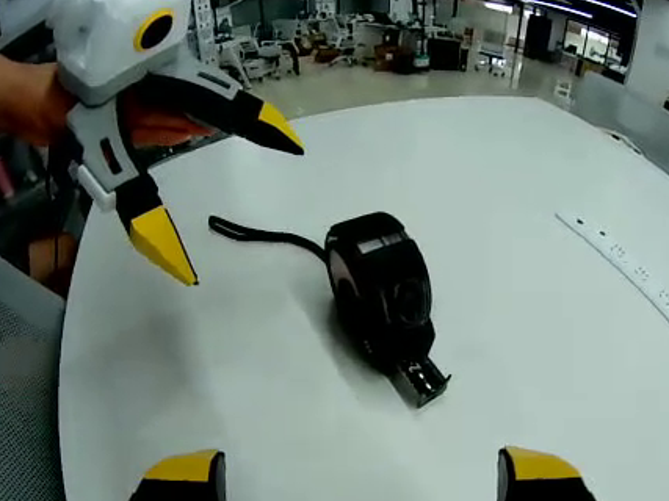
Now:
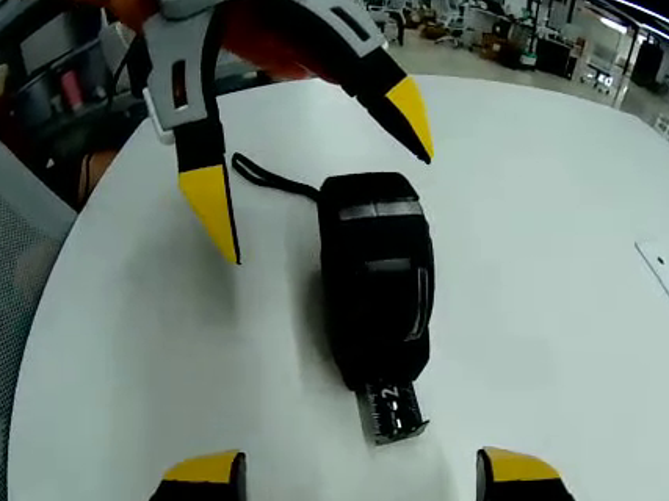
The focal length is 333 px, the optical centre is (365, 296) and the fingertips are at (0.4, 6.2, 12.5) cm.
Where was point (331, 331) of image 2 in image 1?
[356, 337]
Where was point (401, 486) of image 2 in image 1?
[445, 431]
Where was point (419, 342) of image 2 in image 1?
[427, 325]
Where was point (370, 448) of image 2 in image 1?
[413, 412]
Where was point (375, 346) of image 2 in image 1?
[393, 337]
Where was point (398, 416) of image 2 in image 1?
[426, 381]
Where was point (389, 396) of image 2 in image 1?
[415, 371]
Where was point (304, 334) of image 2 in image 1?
[333, 346]
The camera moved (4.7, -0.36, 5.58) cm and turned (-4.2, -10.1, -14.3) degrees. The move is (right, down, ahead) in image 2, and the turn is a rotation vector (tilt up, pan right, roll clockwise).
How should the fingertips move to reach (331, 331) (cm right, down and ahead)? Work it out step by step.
Same point in image 1: (356, 337)
Lens distortion: small
With the camera's turn undone = (356, 337) rotated by (4.2, 10.1, 14.3) degrees = (407, 317)
Disparity in x = 407 - 331 = 76 px
Pixels from centre = 407 - 365 = 42 px
Depth = (focal length * move right - pixels from centre * move ahead) / disparity = (333 * 4.7 - 42 * 5.58) / 76 = (1565.1 - 234.36) / 76 = 1330.74 / 76 = 17.5 cm
Right of the camera = (x - centre x) * depth / focal length = (331 - 365) * 17.5 / 333 = -1.8 cm
Down from the camera = (y - centre y) * depth / focal length = (331 - 296) * 17.5 / 333 = 1.8 cm
From the fingertips = (right, down, depth) - fingertips = (-1.8, 1.8, 17.5) - (0.4, 6.2, 12.5) = (-2.2, -4.4, 5.0) cm
Between the fingers? no
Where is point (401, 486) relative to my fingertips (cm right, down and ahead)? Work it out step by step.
Same point in image 1: (445, 431)
Lens distortion: large, but it mostly cancels out here
With the camera's turn undone = (445, 431) rotated by (4.2, 10.1, 14.3) degrees = (472, 433)
Disparity in x = 472 - 401 = 71 px
Pixels from centre = 472 - 365 = 107 px
Depth = (focal length * move right - pixels from centre * move ahead) / disparity = (333 * 4.7 - 107 * 5.58) / 71 = (1565.1 - 597.06) / 71 = 968.04 / 71 = 13.6 cm
Right of the camera ~ 1.7 cm
Down from the camera ~ 8.8 cm
From the fingertips = (right, down, depth) - fingertips = (1.7, 8.8, 13.6) - (0.4, 6.2, 12.5) = (1.3, 2.6, 1.1) cm
Between the fingers? no
